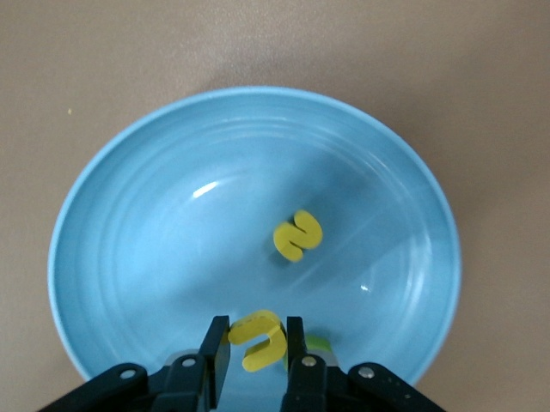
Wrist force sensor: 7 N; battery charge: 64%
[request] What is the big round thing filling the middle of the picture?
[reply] A blue plate.
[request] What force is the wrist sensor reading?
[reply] 7 N.
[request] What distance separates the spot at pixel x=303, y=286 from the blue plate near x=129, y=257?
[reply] Approximately 9.2 cm.
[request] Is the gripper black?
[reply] Yes, it is.
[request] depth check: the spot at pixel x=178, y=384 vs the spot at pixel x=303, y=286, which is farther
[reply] The spot at pixel x=303, y=286.
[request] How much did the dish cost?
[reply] Can't tell from the photo.
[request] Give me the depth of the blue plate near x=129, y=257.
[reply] Approximately 17.0 cm.
